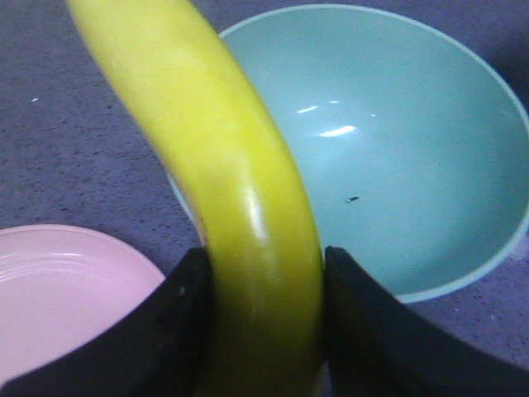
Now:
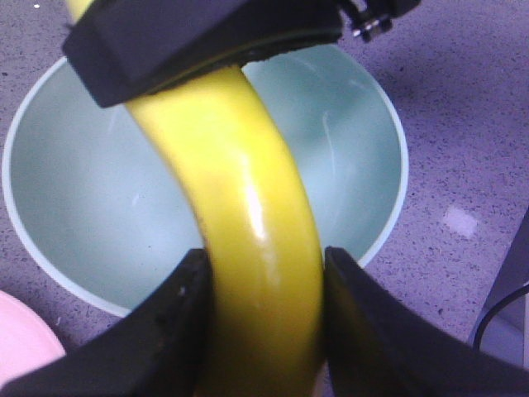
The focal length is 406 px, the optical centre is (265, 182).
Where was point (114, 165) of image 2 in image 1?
hidden
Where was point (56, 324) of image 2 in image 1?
hidden
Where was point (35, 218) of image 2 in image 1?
hidden
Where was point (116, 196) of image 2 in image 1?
hidden
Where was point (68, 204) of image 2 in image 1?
hidden
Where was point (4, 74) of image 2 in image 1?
hidden
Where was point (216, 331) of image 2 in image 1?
on the gripper
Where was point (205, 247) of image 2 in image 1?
on the gripper
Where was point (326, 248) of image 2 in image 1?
on the gripper
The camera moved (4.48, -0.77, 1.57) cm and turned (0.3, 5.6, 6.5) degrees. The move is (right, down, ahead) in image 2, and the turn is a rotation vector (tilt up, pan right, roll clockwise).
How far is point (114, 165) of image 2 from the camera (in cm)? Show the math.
Same point in image 1: hidden, so can't triangulate
Estimated depth: about 26.5 cm
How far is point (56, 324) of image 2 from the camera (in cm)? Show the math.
Same point in image 1: hidden, so can't triangulate
Estimated depth: about 23.9 cm
